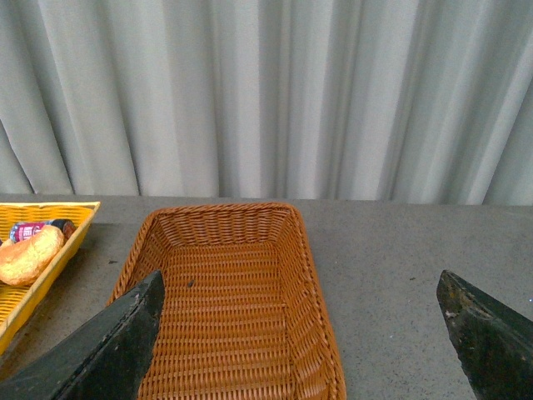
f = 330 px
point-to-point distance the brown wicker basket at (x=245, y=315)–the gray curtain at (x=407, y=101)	489 mm.
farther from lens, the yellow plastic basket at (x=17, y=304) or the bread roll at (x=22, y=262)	The bread roll.
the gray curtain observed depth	622 mm.
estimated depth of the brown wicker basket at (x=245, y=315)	420 mm.
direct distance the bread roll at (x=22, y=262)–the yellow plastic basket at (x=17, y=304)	92 mm.
